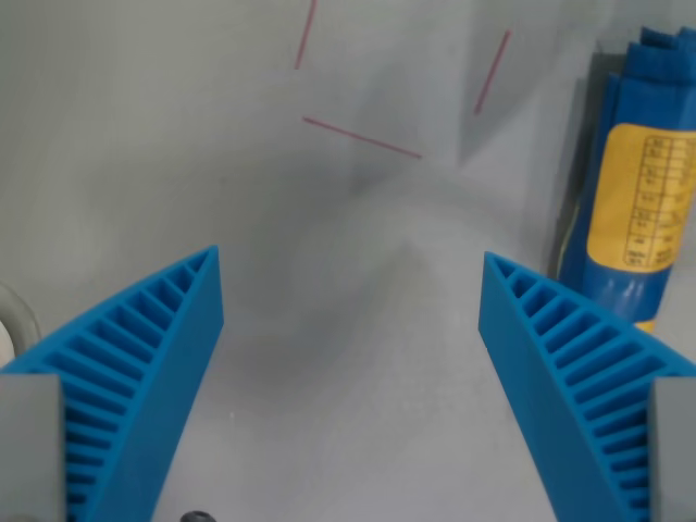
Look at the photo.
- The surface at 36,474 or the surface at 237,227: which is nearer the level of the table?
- The surface at 237,227.
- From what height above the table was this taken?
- 23.6 centimeters.
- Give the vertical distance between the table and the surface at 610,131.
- 2.2 centimeters.
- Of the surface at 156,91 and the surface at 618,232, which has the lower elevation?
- The surface at 156,91.
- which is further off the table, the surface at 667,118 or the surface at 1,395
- The surface at 1,395.
